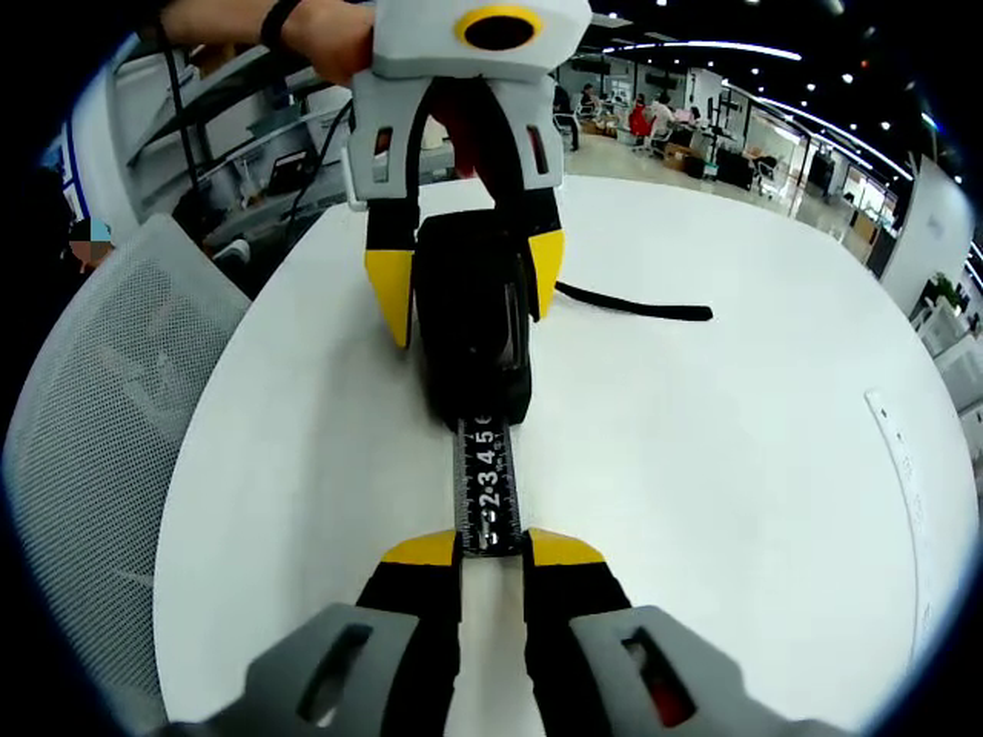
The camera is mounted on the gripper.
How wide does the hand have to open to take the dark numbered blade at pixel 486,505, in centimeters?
2.4
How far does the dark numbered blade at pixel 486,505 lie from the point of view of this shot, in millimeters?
124
